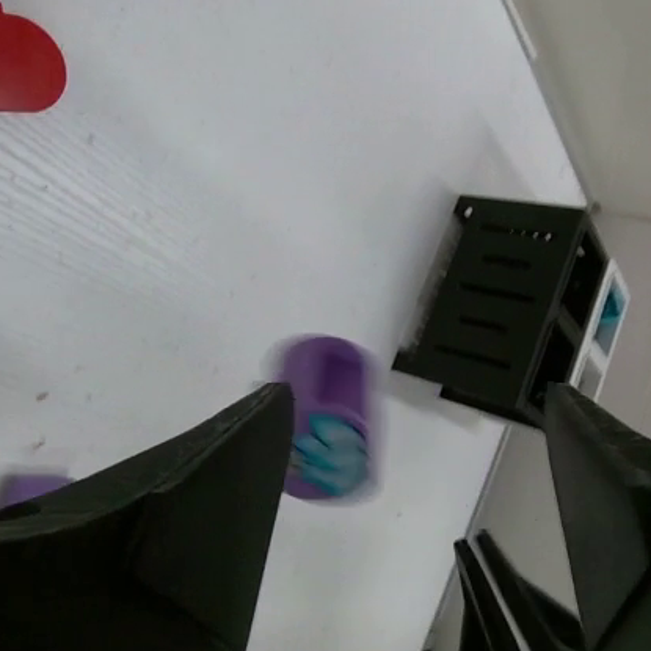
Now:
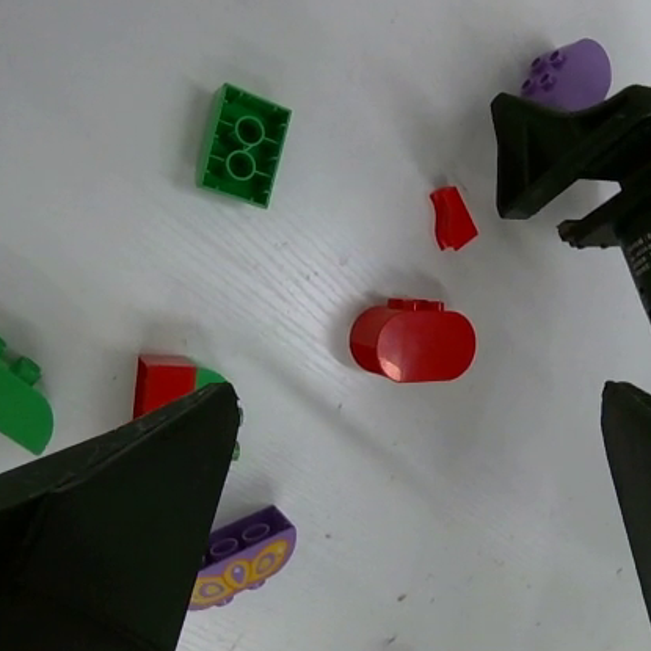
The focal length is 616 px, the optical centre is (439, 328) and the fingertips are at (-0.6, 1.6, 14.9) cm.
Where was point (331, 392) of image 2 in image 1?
out of view
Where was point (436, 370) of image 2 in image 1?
[7, 98]
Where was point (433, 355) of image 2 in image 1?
out of view
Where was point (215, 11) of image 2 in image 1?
out of view
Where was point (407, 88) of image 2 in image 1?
out of view
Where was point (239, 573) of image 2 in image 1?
out of view
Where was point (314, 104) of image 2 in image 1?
out of view
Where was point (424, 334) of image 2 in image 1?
out of view
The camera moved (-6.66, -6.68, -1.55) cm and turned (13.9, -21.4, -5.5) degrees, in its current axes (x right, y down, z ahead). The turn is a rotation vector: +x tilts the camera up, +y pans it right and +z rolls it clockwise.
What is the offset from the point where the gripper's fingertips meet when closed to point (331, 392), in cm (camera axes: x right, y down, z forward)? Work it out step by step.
Match in image 1: out of view, so can't triangulate
Depth ≈ 33.4 cm
Right of the camera = (x − centre x) × depth / focal length = (331 − 439) × 33.4 / 616 = -5.9 cm
Down from the camera = (y − centre y) × depth / focal length = (392 − 328) × 33.4 / 616 = 3.5 cm
Offset = (right, down, depth) − fingertips = (-5.9, 3.5, 33.4) − (-0.6, 1.6, 14.9) = (-5.3, 1.9, 18.5) cm
Between the fingers? no
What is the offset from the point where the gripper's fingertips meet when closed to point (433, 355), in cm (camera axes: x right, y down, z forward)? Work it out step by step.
Match in image 1: out of view, so can't triangulate
Depth ≈ 33.1 cm
Right of the camera = (x − centre x) × depth / focal length = (433 − 439) × 33.1 / 616 = -0.3 cm
Down from the camera = (y − centre y) × depth / focal length = (355 − 328) × 33.1 / 616 = 1.5 cm
Offset = (right, down, depth) − fingertips = (-0.3, 1.5, 33.1) − (-0.6, 1.6, 14.9) = (0.3, -0.1, 18.2) cm
Between the fingers? no
